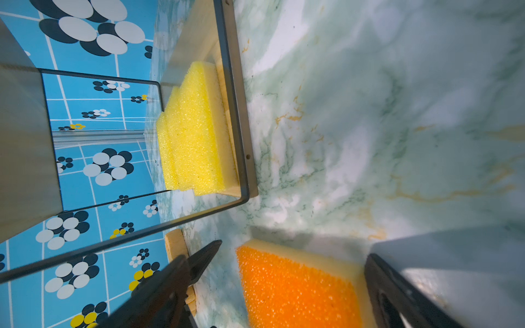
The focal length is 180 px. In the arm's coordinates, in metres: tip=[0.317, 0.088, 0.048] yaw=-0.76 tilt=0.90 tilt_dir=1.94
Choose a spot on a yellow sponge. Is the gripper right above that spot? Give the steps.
Yellow sponge: at (205, 172)
Spot straight below the gripper: (320, 236)
Error right in the picture ≈ -0.108 m
Error up in the picture ≈ 0.028 m
Picture right, in the arm's axes = (cos(yaw), sin(yaw)) = (cos(-0.76), sin(-0.76)) = (0.725, -0.689)
Picture up, in the arm's axes = (-sin(yaw), cos(yaw)) = (0.689, 0.725)
Move = error right * picture right + error up * picture up = -0.108 * (0.725, -0.689) + 0.028 * (0.689, 0.725) = (-0.059, 0.095) m
Goal = tip + move = (0.317, 0.088) + (-0.059, 0.095) = (0.258, 0.183) m
Length of the move = sqrt((-0.059)^2 + 0.095^2) = 0.112 m
Lined up (within 0.02 m)? 0.112 >= 0.02, so no
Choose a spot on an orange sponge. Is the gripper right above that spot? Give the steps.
Orange sponge: at (303, 289)
Spot straight below the gripper: (320, 236)
Error right in the picture ≈ 0.002 m
Error up in the picture ≈ -0.026 m
Picture right, in the arm's axes = (cos(yaw), sin(yaw)) = (cos(-0.76), sin(-0.76)) = (0.725, -0.689)
Picture up, in the arm's axes = (-sin(yaw), cos(yaw)) = (0.689, 0.725)
Move = error right * picture right + error up * picture up = 0.002 * (0.725, -0.689) + (-0.026) * (0.689, 0.725) = (-0.016, -0.020) m
Goal = tip + move = (0.317, 0.088) + (-0.016, -0.020) = (0.301, 0.068) m
Length of the move = sqrt((-0.016)^2 + (-0.020)^2) = 0.026 m
Lined up (within 0.02 m)? 0.026 >= 0.02, so no
